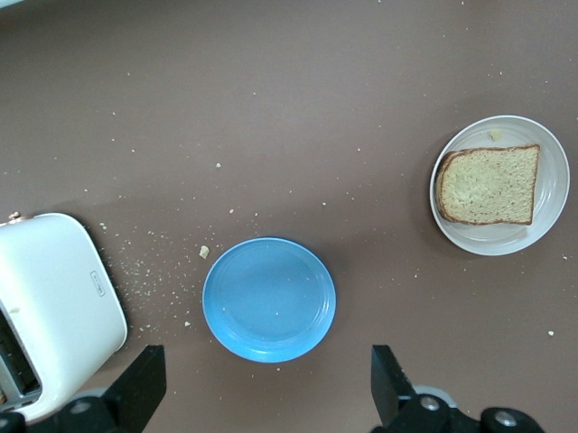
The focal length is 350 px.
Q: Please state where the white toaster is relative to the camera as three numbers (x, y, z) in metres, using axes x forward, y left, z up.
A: 0.408, 0.269, -0.123
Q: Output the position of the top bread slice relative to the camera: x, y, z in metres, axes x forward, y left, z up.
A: 0.490, -0.271, 0.051
